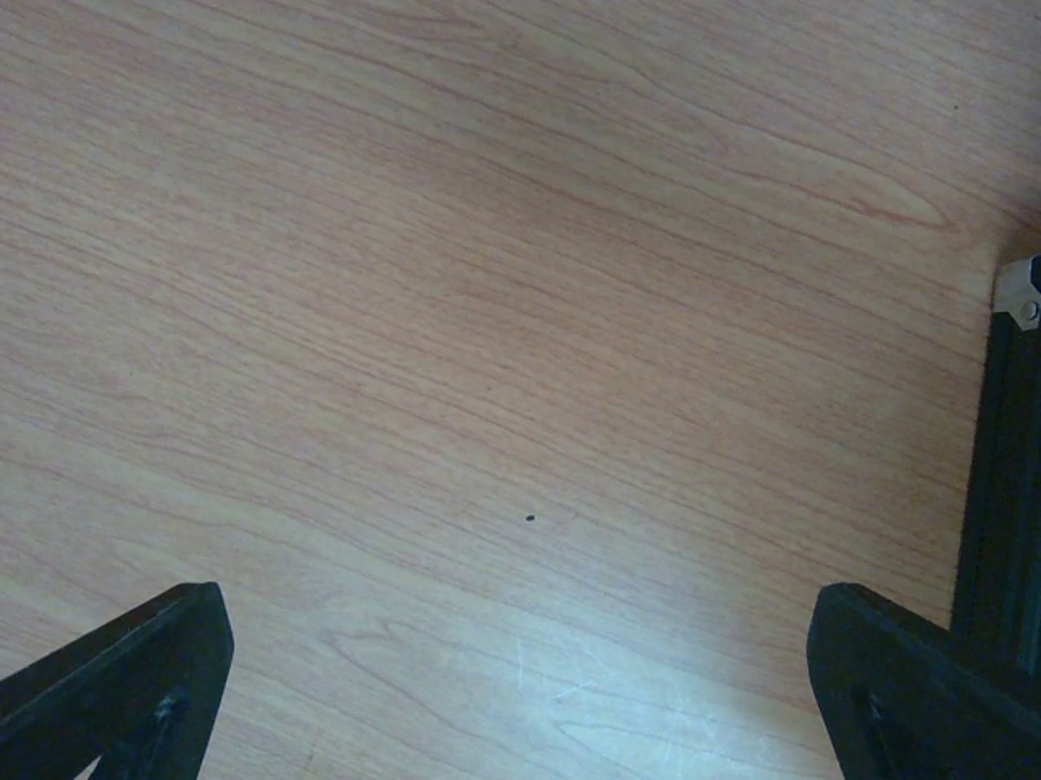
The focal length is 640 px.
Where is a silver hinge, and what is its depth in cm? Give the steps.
Pixel: (1017, 296)
Opposite edges: (1017, 262), (1017, 324)
Size in pixels = 324 − 262 = 62 px
Actual size ≈ 1.9 cm
Depth = focal length × actual size ÷ size in pixels = 640 × 1.9 ÷ 62 = 19.6 cm
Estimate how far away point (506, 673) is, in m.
0.215
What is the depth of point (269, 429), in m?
0.211
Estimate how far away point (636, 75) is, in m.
0.198
